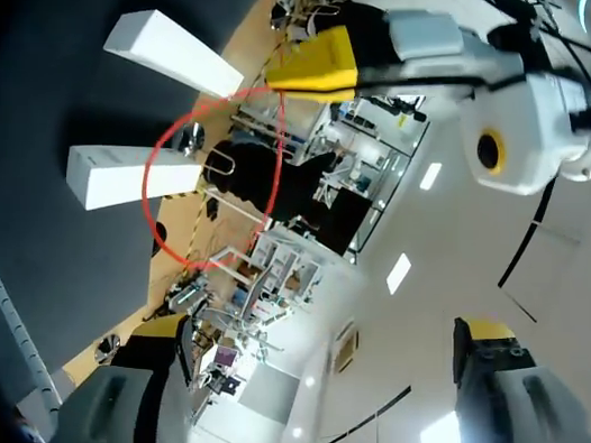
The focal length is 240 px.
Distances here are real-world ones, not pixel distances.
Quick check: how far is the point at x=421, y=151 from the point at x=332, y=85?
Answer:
They're about 629.5 centimetres apart.
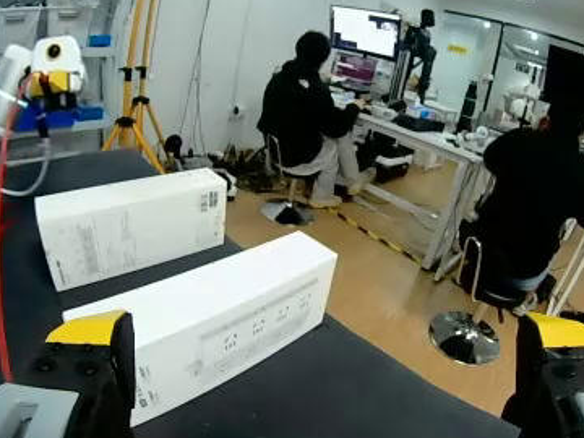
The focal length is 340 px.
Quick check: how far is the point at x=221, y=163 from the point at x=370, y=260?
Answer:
They're about 150.9 centimetres apart.
